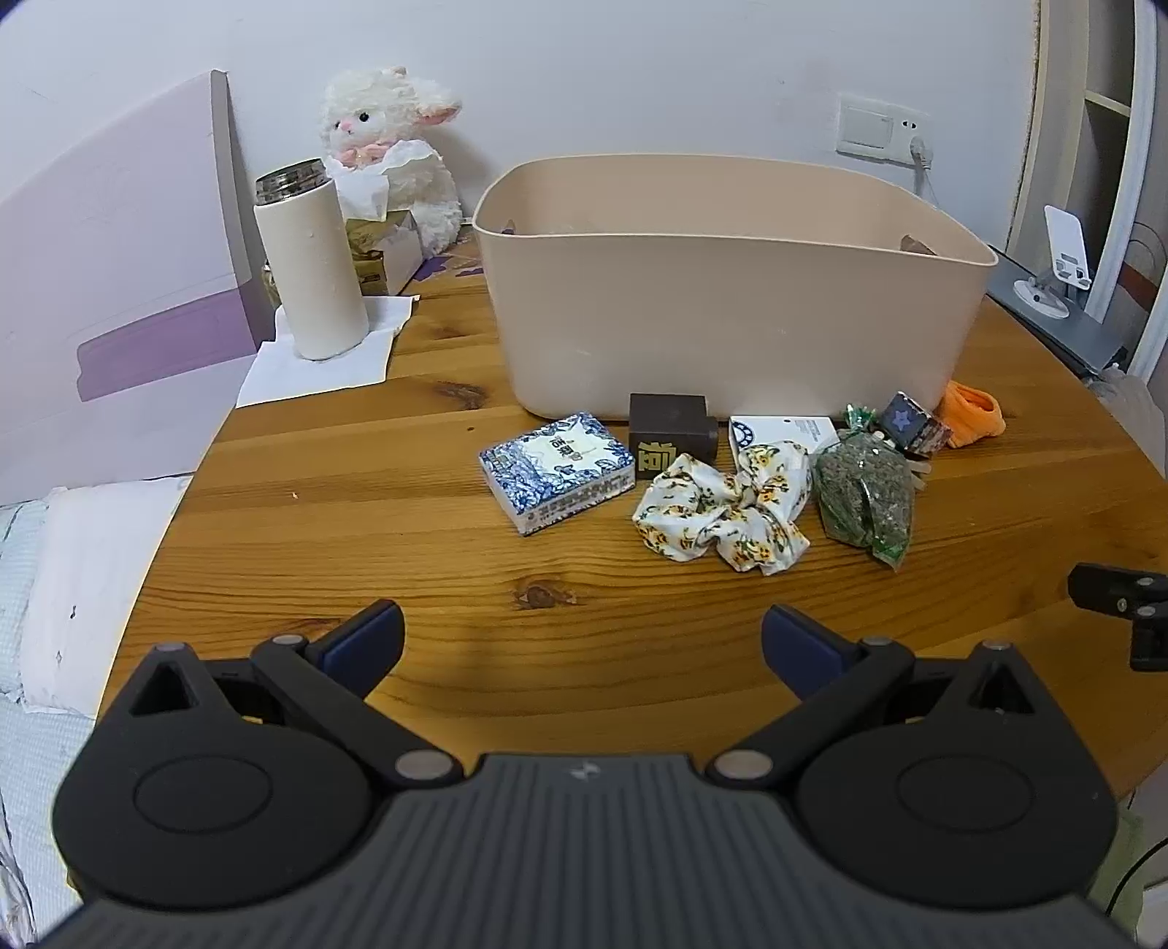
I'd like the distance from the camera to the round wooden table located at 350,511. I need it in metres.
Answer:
Close to 0.278 metres.
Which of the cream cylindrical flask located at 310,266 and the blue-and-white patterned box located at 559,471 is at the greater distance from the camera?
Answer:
Looks like the cream cylindrical flask.
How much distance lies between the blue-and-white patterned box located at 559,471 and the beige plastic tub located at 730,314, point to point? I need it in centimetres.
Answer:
Around 11.2 centimetres.
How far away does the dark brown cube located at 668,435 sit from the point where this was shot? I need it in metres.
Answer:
0.267 metres, roughly.
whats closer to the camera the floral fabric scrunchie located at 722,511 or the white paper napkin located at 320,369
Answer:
Should be the floral fabric scrunchie.
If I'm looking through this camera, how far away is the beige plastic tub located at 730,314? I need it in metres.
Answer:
Depth: 0.254 metres.
